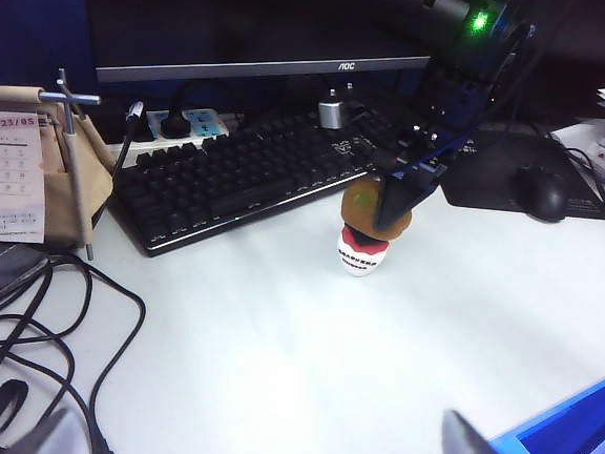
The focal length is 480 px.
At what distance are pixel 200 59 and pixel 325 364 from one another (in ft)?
1.17

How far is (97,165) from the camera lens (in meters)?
0.46

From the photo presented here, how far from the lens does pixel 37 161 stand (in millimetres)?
409

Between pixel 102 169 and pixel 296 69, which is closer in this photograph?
pixel 102 169

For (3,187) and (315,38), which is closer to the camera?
(3,187)

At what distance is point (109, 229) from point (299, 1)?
333mm

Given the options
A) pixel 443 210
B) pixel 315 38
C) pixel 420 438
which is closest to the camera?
pixel 420 438

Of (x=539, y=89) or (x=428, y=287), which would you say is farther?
(x=539, y=89)

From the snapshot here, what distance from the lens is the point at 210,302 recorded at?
0.47 meters

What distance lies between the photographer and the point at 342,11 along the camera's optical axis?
0.57 m

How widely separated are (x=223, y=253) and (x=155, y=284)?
3.14 inches

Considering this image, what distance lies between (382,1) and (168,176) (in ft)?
1.01

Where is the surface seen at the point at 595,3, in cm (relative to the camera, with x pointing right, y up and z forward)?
(44.5, 34.0, 72.3)

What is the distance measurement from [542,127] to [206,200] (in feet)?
2.15

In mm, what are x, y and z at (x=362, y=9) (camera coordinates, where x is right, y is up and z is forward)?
(74, 265, 584)

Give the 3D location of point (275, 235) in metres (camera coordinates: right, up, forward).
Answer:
(-0.031, -0.010, 0.558)

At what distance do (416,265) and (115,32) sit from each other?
40.7 centimetres

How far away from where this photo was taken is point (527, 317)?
0.51m

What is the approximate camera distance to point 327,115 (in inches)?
16.38

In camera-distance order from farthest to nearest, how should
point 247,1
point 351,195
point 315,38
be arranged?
1. point 315,38
2. point 247,1
3. point 351,195

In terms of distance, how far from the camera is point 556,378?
45.6cm

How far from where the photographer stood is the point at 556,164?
30.59 inches

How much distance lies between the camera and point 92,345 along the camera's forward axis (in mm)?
414
